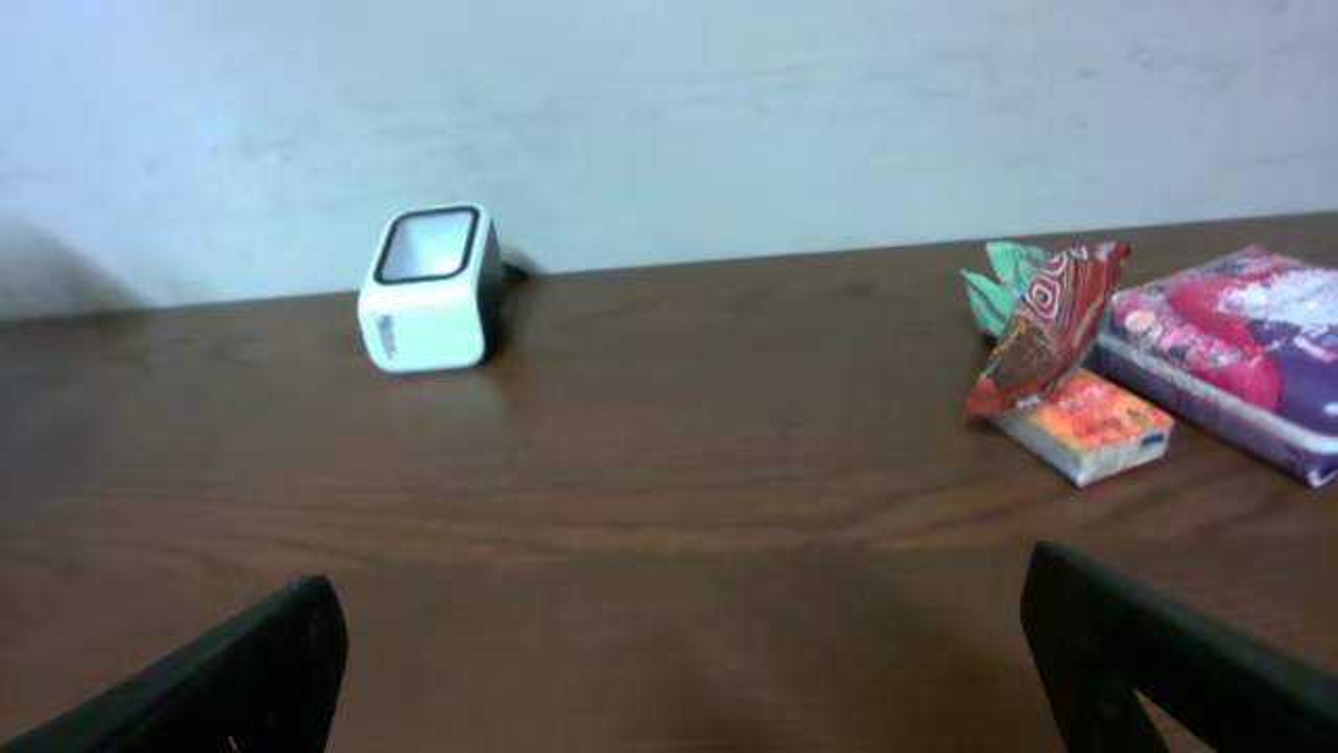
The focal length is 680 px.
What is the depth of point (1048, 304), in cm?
36.9
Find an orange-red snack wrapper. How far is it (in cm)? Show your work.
Location: (1048, 337)
Endpoints: (1013, 314), (1087, 348)
Size in pixels = sqrt((1087 - 1013)^2 + (348 - 314)^2) = 81 px
Real size ≈ 4.5 cm
Depth = focal length * real size / size in pixels = 680 * 4.5 / 81 = 37.8 cm
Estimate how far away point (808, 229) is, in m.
0.586
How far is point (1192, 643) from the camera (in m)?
0.066
